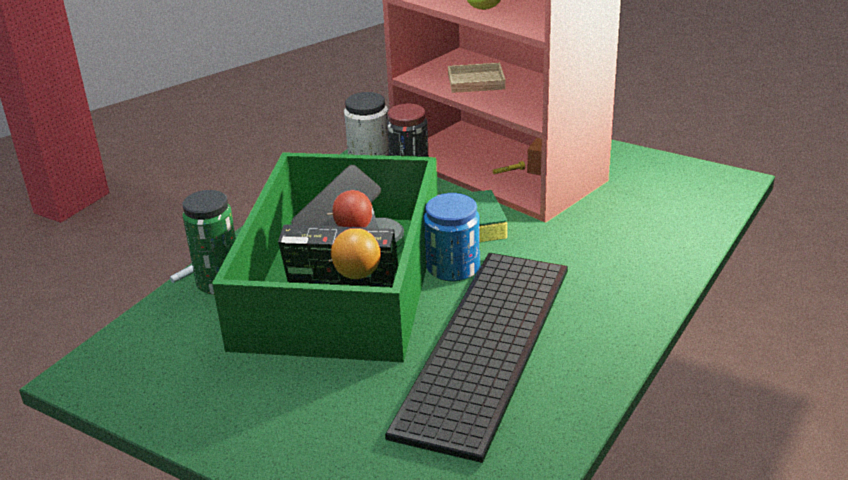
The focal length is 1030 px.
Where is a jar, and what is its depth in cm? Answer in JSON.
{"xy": [366, 124], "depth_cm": 181.0}
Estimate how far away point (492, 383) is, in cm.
137.0
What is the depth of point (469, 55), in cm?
192.0
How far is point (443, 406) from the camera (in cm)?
133.3
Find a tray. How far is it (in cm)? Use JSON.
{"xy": [476, 77], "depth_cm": 182.8}
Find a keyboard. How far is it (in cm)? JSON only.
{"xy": [479, 359], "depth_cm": 141.0}
